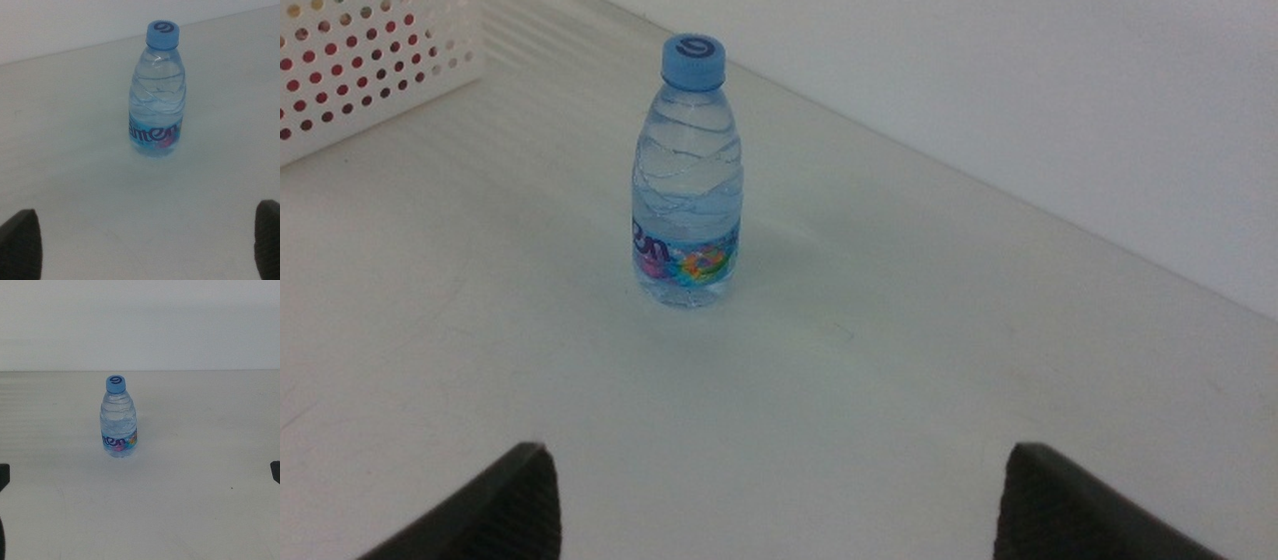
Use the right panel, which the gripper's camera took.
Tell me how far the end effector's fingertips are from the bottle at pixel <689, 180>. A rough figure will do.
31 cm

